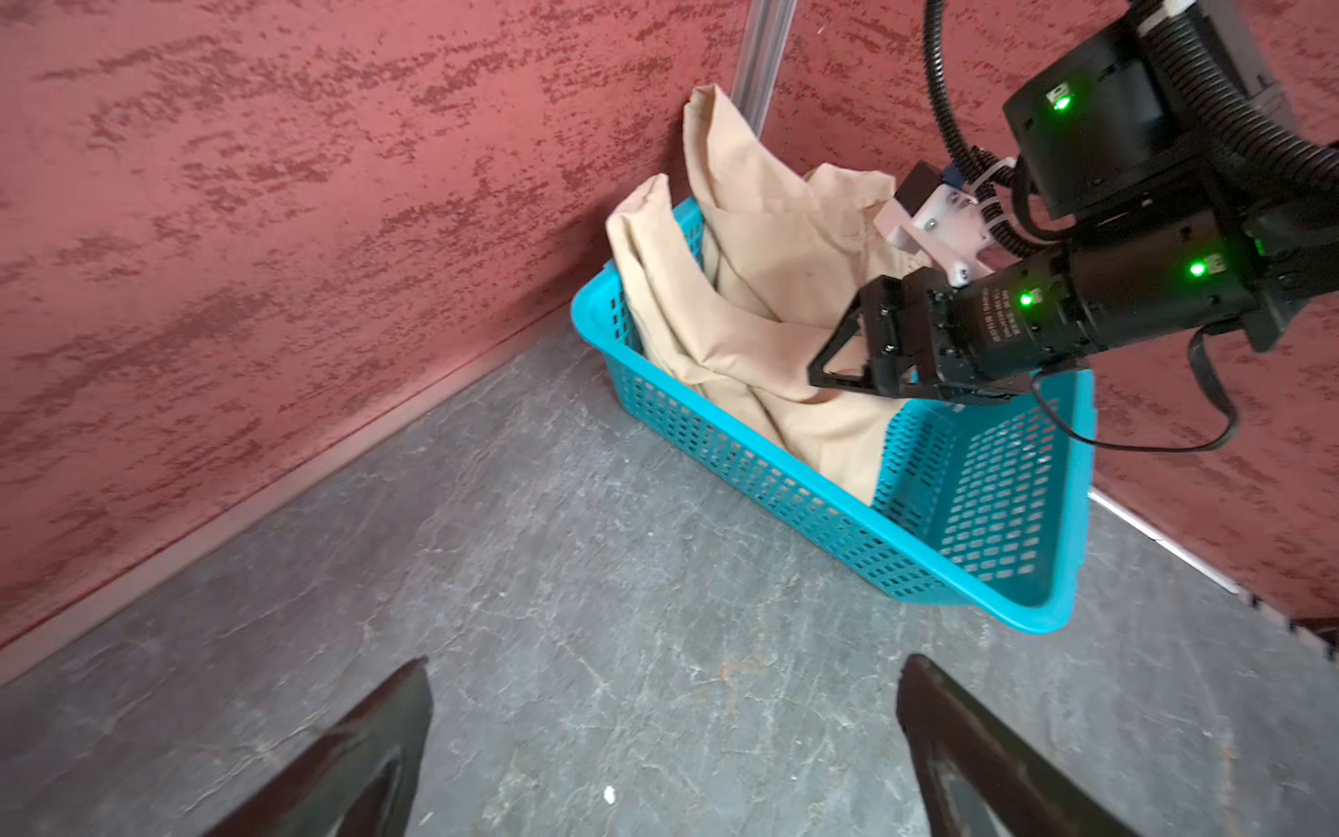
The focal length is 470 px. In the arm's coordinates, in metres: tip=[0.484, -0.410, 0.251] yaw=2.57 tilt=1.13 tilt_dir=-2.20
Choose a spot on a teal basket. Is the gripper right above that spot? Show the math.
Teal basket: pixel (973, 527)
Spot straight below the gripper: (608, 765)
Error right in the image ≈ 0.261 m
Error up in the image ≈ 0.134 m
Image right, in the arm's axes = (cos(yaw), sin(yaw)) = (cos(2.57), sin(2.57)) = (-0.841, 0.541)
Image up, in the arm's axes = (-sin(yaw), cos(yaw)) = (-0.541, -0.841)
Move = error right × image right + error up × image up = 0.261 × (-0.841, 0.541) + 0.134 × (-0.541, -0.841) = (-0.292, 0.029) m
Target = tip + move = (0.484, -0.410) + (-0.292, 0.029) = (0.192, -0.381) m
Distance to move = √((-0.292)² + 0.029²) = 0.293 m
Lined up (within 0.02 m)? 0.293 ≥ 0.02, so no
